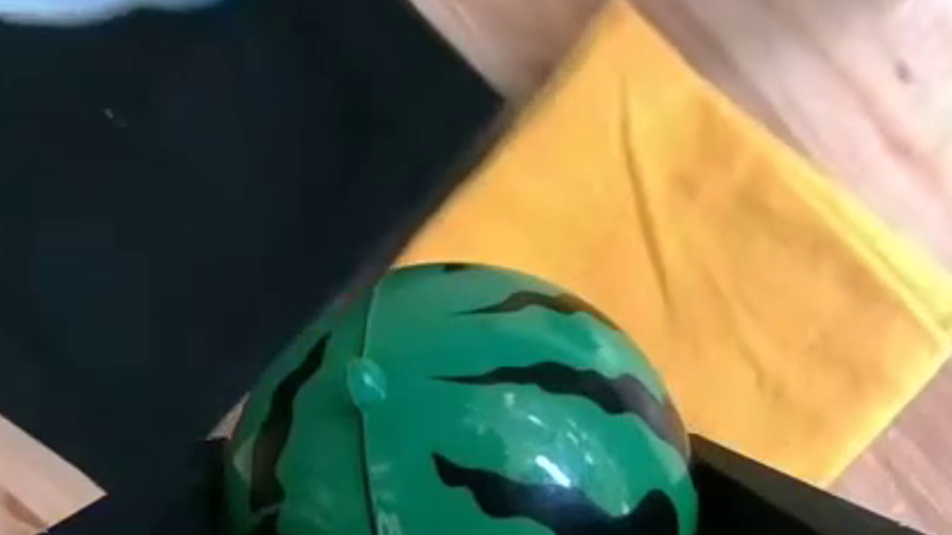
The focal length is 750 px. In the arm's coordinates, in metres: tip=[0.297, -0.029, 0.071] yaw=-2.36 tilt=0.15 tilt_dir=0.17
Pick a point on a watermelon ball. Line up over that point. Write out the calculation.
Watermelon ball: pixel (459, 503)
Where the gripper would land: (458, 467)
Gap right in the picture ≈ 0.001 m
Gap up in the picture ≈ 0.011 m (as if seen from straight overhead; perspective puts the point's pixel below the landing spot)
Picture right, in the arm's axes = (cos(yaw), sin(yaw)) = (cos(-2.36), sin(-2.36)) = (-0.710, -0.704)
Picture up, in the arm's axes = (-sin(yaw), cos(yaw)) = (0.704, -0.710)
Move = gap right * picture right + gap up * picture up = 0.001 * (-0.710, -0.704) + 0.011 * (0.704, -0.710) = (0.007, -0.009) m
New position = tip + move = (0.297, -0.029) + (0.007, -0.009) = (0.304, -0.038) m
Distance to move = sqrt(0.007^2 + (-0.009)^2) = 0.011 m
Lined up already (within 0.02 m)? 0.011 < 0.02, so yes
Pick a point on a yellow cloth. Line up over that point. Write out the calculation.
Yellow cloth: pixel (635, 199)
Where the gripper would land: (458, 467)
Gap right in the picture ≈ 0.035 m
Gap up in the picture ≈ 0.033 m
Picture right, in the arm's axes = (cos(yaw), sin(yaw)) = (cos(-2.36), sin(-2.36)) = (-0.710, -0.704)
Picture up, in the arm's axes = (-sin(yaw), cos(yaw)) = (0.704, -0.710)
Move = gap right * picture right + gap up * picture up = 0.035 * (-0.710, -0.704) + 0.033 * (0.704, -0.710) = (-0.002, -0.048) m
New position = tip + move = (0.297, -0.029) + (-0.002, -0.048) = (0.295, -0.077) m
Distance to move = sqrt((-0.002)^2 + (-0.048)^2) = 0.048 m
Lined up already (within 0.02 m)? 0.048 >= 0.02, so no
